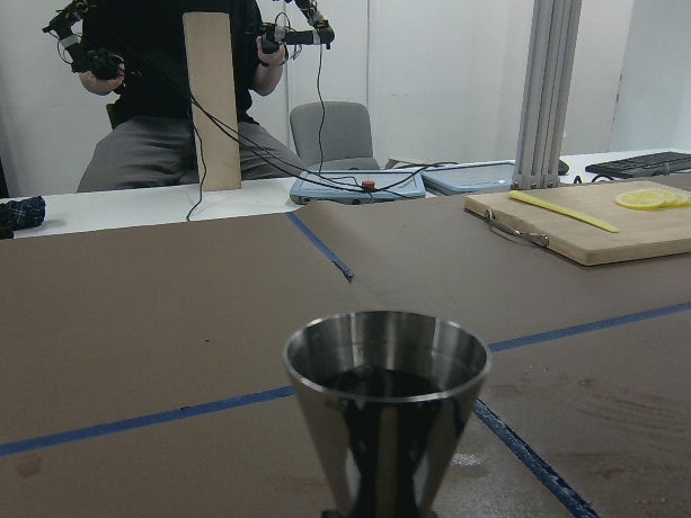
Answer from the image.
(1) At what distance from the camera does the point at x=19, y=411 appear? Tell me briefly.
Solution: The camera is separated from the point at x=19, y=411 by 31.1 centimeters.
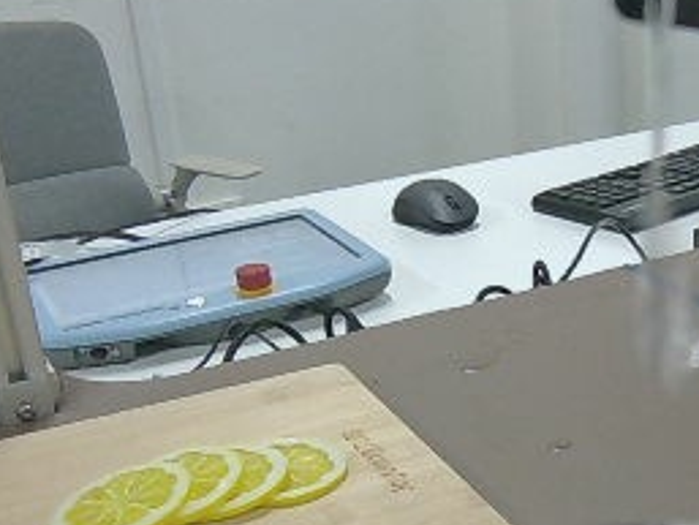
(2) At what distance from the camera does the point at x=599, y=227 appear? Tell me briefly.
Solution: The camera is separated from the point at x=599, y=227 by 125.5 centimeters.
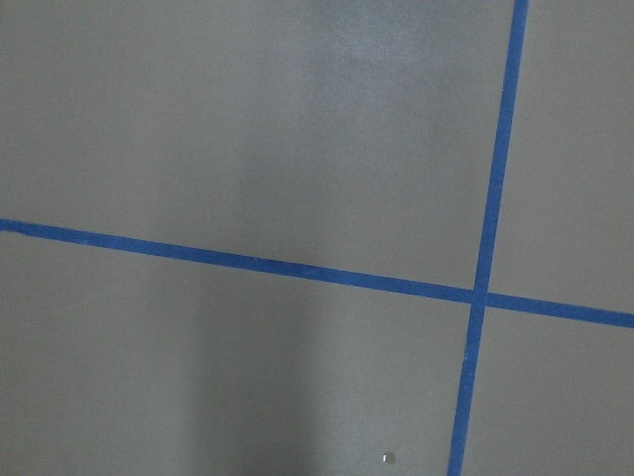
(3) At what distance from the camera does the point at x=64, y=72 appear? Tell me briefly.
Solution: The camera is separated from the point at x=64, y=72 by 34.3 centimeters.
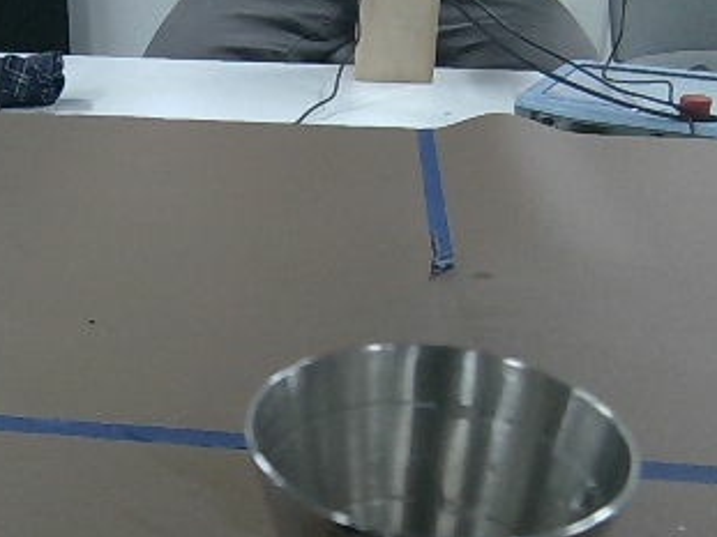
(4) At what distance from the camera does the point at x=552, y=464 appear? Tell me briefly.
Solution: The camera is separated from the point at x=552, y=464 by 14.9 centimeters.
